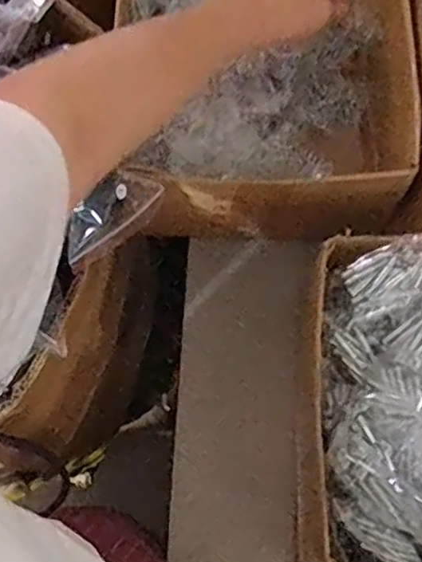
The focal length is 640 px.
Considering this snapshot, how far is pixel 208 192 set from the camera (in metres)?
0.50

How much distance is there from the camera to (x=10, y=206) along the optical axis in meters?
0.26

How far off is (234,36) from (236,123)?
121 mm

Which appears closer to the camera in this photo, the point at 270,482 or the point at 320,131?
the point at 270,482

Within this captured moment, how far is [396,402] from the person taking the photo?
45.5cm

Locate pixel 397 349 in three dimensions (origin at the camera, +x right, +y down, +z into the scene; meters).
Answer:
(0.136, 0.050, 0.468)

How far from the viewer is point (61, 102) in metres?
0.36

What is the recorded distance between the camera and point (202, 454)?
1.738 feet

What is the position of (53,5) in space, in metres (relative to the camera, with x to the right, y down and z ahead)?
(-0.132, -0.230, 0.538)

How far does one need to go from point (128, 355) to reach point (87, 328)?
1.109 ft

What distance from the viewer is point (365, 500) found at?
1.413ft

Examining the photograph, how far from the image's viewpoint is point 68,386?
52.4 cm

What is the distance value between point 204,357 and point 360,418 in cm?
16.7

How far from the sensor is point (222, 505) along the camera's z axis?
50.9 cm

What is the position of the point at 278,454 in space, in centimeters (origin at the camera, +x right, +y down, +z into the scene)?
(5.4, 14.1, 51.5)

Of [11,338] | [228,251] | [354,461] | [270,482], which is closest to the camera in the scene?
[11,338]

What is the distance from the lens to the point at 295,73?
0.64 m

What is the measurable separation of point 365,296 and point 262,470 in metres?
0.17

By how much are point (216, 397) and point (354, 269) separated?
168 millimetres

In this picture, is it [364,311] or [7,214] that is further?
[364,311]

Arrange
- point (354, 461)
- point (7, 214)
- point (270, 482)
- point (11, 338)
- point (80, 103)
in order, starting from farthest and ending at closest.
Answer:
1. point (270, 482)
2. point (354, 461)
3. point (80, 103)
4. point (11, 338)
5. point (7, 214)

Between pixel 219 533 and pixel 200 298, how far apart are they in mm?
207
